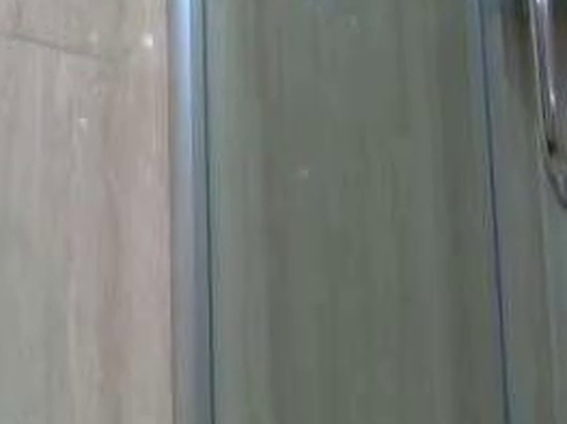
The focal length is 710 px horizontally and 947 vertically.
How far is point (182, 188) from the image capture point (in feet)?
2.852

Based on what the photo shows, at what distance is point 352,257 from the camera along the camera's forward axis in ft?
2.337

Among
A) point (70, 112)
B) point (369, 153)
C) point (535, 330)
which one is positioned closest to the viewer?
point (535, 330)

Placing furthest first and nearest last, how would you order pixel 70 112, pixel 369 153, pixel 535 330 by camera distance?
pixel 70 112 > pixel 369 153 > pixel 535 330

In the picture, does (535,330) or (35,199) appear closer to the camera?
(535,330)

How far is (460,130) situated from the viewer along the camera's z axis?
2.080ft

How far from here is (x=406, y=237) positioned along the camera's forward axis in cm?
66.7

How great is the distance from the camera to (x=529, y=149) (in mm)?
588

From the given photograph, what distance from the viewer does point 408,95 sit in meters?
0.677

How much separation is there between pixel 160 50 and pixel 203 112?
8.3 cm

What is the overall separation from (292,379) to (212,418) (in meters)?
0.129

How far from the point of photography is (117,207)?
0.820 m

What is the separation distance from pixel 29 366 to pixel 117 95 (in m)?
0.267

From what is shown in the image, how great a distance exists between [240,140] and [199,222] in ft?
0.293

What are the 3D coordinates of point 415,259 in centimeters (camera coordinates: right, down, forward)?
(11.1, 3.2, 66.0)

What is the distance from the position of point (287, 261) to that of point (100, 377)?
23.3 centimetres

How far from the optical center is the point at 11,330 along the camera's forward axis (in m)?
0.714

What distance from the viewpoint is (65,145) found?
781 mm

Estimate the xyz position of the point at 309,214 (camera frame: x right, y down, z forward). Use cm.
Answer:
(2.3, 0.2, 75.9)

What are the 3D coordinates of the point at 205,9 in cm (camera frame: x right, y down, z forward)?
(-10.1, -19.2, 89.6)

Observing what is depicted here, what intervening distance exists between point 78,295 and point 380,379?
333 millimetres

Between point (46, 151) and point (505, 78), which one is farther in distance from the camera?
point (46, 151)
